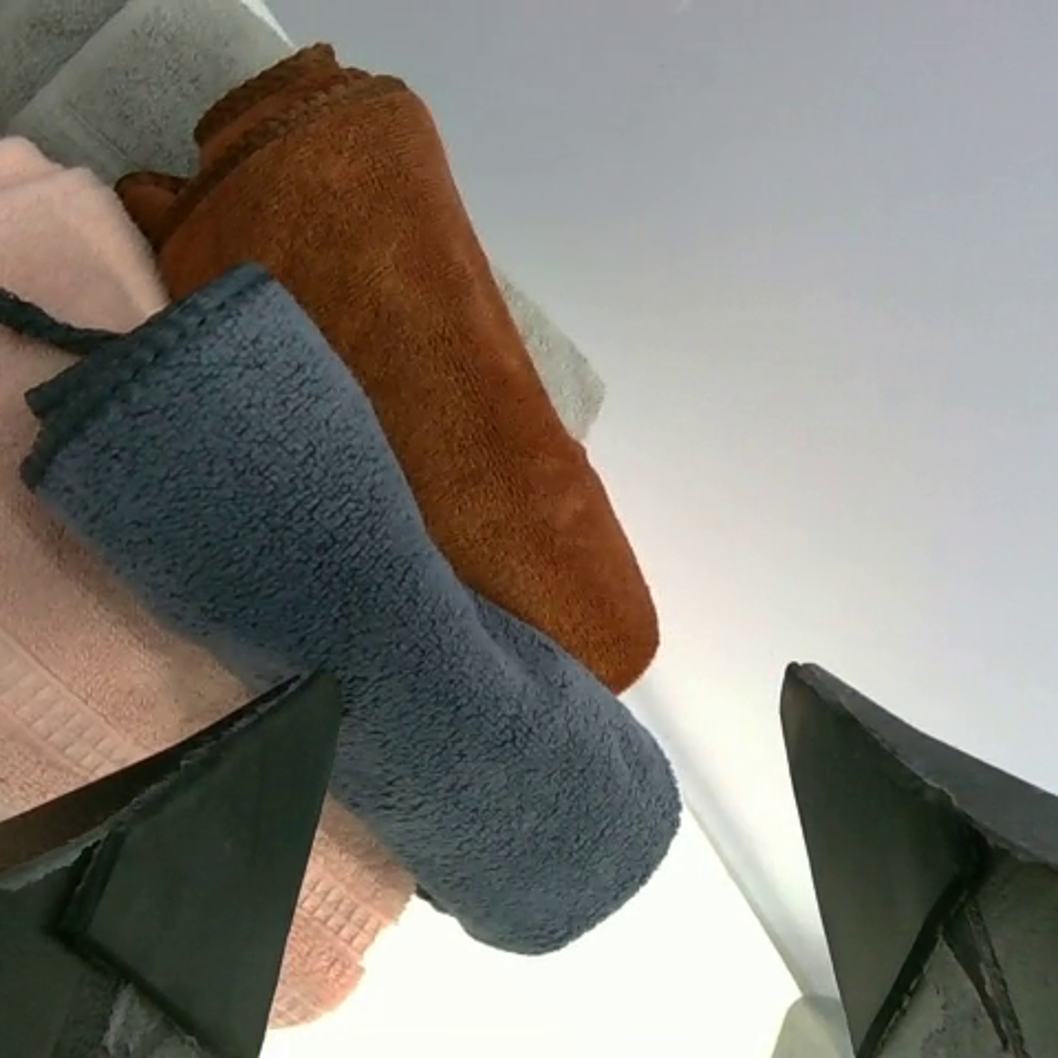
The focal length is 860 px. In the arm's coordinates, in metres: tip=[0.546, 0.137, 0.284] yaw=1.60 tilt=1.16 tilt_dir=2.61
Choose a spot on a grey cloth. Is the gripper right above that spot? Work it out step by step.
Grey cloth: pixel (117, 111)
Where the gripper would land: (461, 667)
Error right in the picture ≈ -0.026 m
Error up in the picture ≈ 0.132 m
Picture right, in the arm's axes = (cos(yaw), sin(yaw)) = (cos(1.60), sin(1.60)) = (-0.029, 1.000)
Picture up, in the arm's axes = (-sin(yaw), cos(yaw)) = (-1.000, -0.029)
Move = error right * picture right + error up * picture up = -0.026 * (-0.029, 1.000) + 0.132 * (-1.000, -0.029) = (-0.131, -0.030) m
Goal = tip + move = (0.546, 0.137) + (-0.131, -0.030) = (0.415, 0.107) m
Length of the move = sqrt((-0.131)^2 + (-0.030)^2) = 0.134 m
Lined up (within 0.02 m)? 0.134 >= 0.02, so no
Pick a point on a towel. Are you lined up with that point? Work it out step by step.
Towel: pixel (210, 450)
Where the gripper would land: (461, 667)
Error right in the picture ≈ -0.045 m
Error up in the picture ≈ 0.036 m
Picture right, in the arm's axes = (cos(yaw), sin(yaw)) = (cos(1.60), sin(1.60)) = (-0.029, 1.000)
Picture up, in the arm's axes = (-sin(yaw), cos(yaw)) = (-1.000, -0.029)
Move = error right * picture right + error up * picture up = -0.045 * (-0.029, 1.000) + 0.036 * (-1.000, -0.029) = (-0.035, -0.046) m
Goal = tip + move = (0.546, 0.137) + (-0.035, -0.046) = (0.511, 0.091) m
Length of the move = sqrt((-0.035)^2 + (-0.046)^2) = 0.058 m
Lined up (within 0.02 m)? 0.058 >= 0.02, so no
